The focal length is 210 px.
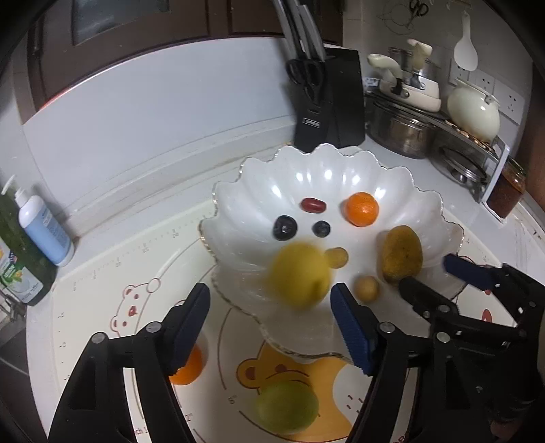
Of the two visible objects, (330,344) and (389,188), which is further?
(389,188)

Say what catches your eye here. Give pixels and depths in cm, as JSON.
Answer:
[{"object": "bear mat", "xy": [112, 273], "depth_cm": 22.7}, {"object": "green fruit", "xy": [288, 407], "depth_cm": 10.4}]

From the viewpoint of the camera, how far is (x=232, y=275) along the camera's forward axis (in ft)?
0.56

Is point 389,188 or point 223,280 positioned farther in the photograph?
point 389,188

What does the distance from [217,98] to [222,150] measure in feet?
0.34

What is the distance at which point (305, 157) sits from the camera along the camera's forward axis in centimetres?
28.5

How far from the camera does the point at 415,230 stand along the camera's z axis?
0.745ft

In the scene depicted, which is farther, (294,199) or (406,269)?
(294,199)

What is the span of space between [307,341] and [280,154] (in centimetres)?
23.5

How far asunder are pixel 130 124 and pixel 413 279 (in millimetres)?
408

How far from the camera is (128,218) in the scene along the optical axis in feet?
0.98

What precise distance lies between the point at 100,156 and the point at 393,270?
441 millimetres

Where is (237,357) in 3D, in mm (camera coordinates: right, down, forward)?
(-30, 115, 166)

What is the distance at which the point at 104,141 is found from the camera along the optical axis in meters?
0.24

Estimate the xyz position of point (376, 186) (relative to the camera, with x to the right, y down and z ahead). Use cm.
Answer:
(15.5, -6.6, 27.1)

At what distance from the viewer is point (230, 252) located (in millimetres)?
198

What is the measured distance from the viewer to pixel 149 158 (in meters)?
0.31

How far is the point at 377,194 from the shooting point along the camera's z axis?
0.27 m
